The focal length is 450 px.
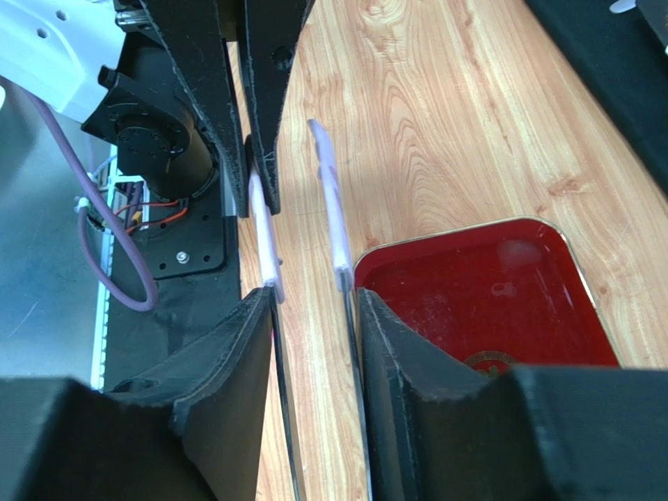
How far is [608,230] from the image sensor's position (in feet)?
1.196

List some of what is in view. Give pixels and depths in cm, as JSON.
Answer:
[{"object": "wooden table", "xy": [458, 125], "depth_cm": 42.0}]

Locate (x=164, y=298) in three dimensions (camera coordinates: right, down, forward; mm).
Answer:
(-145, 41, 376)

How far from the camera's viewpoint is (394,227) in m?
0.386

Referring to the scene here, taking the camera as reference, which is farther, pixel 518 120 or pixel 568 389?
pixel 518 120

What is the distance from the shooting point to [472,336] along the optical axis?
1.118 ft

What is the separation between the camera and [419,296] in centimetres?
35.7

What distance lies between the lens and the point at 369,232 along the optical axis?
386 millimetres

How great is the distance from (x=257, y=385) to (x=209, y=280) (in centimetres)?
27.1

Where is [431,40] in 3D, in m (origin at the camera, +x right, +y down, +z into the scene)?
(0.100, -0.217, 0.465)

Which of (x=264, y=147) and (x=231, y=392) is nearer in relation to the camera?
(x=231, y=392)

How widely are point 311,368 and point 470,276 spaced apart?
5.65 inches

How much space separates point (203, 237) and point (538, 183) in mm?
292

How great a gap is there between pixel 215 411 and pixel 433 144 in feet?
1.238

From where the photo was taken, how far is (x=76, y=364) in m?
0.362

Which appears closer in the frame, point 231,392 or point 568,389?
point 568,389

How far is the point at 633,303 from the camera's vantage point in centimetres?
34.0

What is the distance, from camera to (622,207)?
37.1cm
